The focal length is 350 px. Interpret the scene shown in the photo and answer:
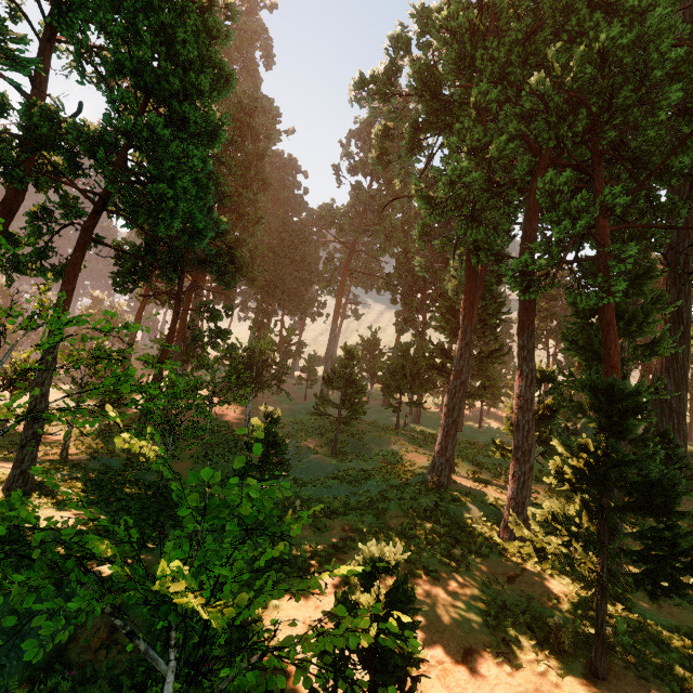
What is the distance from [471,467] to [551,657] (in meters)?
13.9

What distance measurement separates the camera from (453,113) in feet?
54.1

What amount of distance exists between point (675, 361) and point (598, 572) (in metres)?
18.7

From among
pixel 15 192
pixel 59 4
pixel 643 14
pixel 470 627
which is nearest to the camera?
pixel 470 627

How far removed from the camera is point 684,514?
687cm

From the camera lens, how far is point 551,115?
468 inches

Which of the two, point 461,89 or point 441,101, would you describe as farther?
point 441,101

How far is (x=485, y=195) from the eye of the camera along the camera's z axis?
527 inches

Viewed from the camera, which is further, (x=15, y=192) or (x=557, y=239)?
(x=15, y=192)

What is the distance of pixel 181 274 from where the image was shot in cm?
2402

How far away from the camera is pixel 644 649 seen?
7879 mm

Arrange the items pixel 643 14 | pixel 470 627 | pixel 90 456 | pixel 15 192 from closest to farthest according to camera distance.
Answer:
pixel 470 627 → pixel 643 14 → pixel 15 192 → pixel 90 456

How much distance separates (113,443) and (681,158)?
3358 centimetres

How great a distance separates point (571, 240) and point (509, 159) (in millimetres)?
11017

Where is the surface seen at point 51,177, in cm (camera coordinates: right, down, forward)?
(-989, -568, 1162)

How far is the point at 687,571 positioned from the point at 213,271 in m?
22.8

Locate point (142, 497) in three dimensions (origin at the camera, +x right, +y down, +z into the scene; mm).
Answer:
(-9370, 6934, 15906)

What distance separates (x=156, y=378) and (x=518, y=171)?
24.6 m

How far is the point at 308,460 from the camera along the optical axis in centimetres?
2405

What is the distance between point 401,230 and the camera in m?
45.8

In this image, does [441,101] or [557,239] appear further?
[441,101]

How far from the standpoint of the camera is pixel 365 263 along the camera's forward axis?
6300 centimetres

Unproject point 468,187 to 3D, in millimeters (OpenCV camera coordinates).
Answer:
(4364, -5683, 12414)
